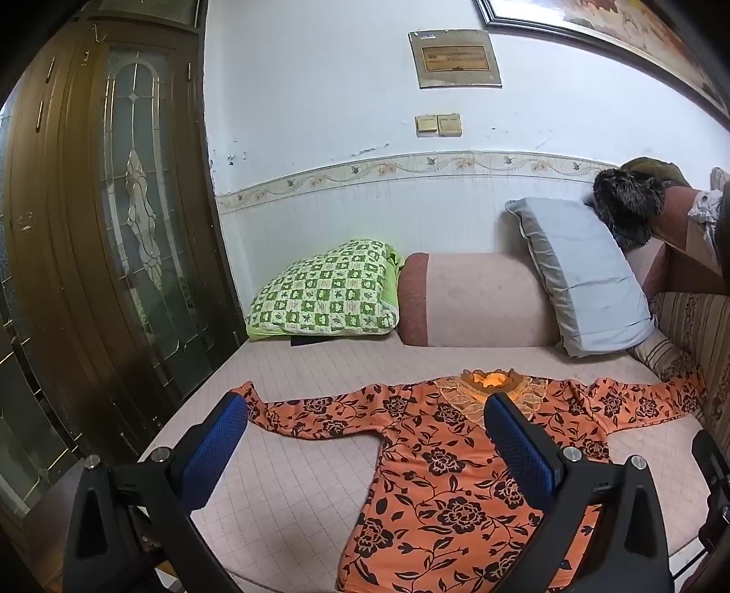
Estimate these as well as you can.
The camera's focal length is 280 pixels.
Query: Estimate how far from the lens the point at x=199, y=518 is.
Result: 0.332 m.
Query: Does the camera see the point at x=590, y=219 from a shorter distance than the sofa seat @ x=283, y=461? Yes or no?
Result: No.
Query: Length of the straight line joining the sofa seat @ x=283, y=461 and the point at x=199, y=518?
Result: 0.216 m.
Query: Tell me the distance between the camera and the point at x=200, y=302.
Result: 1.101 m.
Query: How far does the point at x=445, y=127 lie from the point of view of this shot?
Result: 0.837 m.
Query: Which is nearer in depth, the point at x=560, y=245 or the point at x=238, y=180?
Result: The point at x=560, y=245.
Query: How distant is the point at x=445, y=127 from the point at x=238, y=180?
Result: 0.961 m.
